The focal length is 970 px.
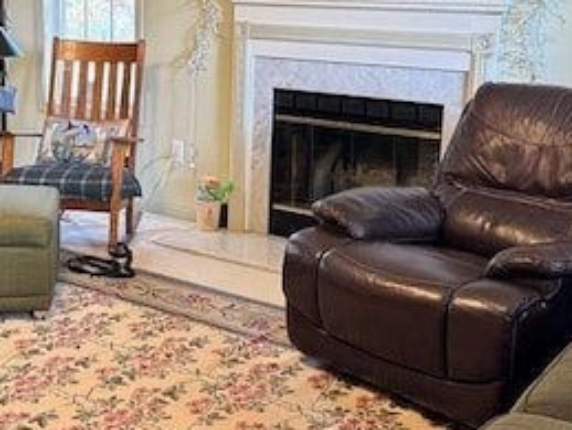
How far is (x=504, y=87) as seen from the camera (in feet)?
12.5

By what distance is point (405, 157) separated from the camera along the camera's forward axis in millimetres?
4870

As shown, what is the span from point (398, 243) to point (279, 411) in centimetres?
75

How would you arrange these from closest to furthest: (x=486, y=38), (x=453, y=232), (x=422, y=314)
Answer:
1. (x=422, y=314)
2. (x=453, y=232)
3. (x=486, y=38)

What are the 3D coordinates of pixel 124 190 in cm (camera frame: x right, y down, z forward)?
(-80, -12, 476)

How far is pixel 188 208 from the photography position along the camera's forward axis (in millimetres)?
5460

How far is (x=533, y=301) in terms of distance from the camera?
118 inches

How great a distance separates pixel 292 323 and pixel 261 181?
1.74m

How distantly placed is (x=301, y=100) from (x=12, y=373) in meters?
2.28

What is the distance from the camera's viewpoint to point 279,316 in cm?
404

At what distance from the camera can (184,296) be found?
4234 millimetres

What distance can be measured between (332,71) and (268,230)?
946 millimetres

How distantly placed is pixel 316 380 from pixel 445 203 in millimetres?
829

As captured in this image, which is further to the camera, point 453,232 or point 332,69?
point 332,69

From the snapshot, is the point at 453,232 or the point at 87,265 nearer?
the point at 453,232

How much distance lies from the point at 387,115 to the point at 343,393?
1.87m

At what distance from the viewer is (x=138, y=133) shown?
5.41 meters

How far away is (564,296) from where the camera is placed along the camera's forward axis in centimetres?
312

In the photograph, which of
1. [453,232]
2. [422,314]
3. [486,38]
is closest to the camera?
[422,314]

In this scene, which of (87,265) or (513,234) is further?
(87,265)

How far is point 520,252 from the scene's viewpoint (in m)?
3.08

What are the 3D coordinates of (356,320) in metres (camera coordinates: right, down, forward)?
(0.22, 0.34, 3.23)

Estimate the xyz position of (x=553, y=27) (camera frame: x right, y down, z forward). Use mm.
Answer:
(1143, -814, 4280)
